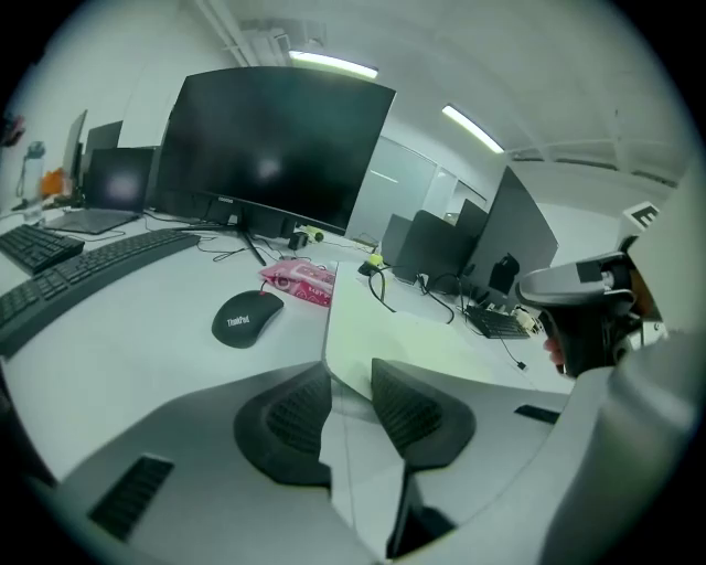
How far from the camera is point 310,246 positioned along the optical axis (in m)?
0.622

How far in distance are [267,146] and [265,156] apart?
0.078ft

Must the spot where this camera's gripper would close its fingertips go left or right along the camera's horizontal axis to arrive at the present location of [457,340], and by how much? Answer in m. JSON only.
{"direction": "right", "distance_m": 0.197}

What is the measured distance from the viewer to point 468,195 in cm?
305.8

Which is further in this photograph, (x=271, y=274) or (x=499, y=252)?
(x=499, y=252)

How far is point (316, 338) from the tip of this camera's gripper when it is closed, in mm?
109

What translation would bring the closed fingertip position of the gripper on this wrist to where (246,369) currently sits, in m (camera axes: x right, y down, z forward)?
(-0.107, 0.031, 0.019)

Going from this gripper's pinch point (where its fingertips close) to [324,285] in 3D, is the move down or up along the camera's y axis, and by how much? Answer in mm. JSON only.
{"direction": "up", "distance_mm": 42}

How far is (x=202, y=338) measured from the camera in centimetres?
13.4

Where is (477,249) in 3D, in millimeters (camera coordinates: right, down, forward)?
(359, -82, 417)

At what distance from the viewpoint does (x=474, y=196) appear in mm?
3077

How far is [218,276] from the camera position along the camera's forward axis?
24.2cm

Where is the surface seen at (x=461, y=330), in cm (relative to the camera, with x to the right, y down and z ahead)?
(28.2, 13.6, 38.1)

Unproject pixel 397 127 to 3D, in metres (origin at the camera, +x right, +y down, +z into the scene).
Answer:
(0.820, -2.773, 2.403)

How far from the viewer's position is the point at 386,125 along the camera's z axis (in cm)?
237.7

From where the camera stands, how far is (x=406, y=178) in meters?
2.770

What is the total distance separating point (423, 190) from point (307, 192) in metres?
3.286

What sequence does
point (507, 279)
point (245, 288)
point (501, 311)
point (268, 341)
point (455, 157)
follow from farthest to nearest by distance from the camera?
point (455, 157) → point (501, 311) → point (507, 279) → point (245, 288) → point (268, 341)

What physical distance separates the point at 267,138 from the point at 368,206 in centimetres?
283.9

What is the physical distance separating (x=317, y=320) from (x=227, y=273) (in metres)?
0.189

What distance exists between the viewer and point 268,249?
0.435m

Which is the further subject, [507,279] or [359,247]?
[359,247]

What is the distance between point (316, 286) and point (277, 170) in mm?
283

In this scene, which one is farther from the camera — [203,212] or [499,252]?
[499,252]

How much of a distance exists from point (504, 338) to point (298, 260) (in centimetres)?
65.1

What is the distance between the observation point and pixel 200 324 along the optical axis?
0.146 meters

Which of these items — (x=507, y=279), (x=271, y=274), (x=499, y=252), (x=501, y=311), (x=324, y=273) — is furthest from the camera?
(x=501, y=311)
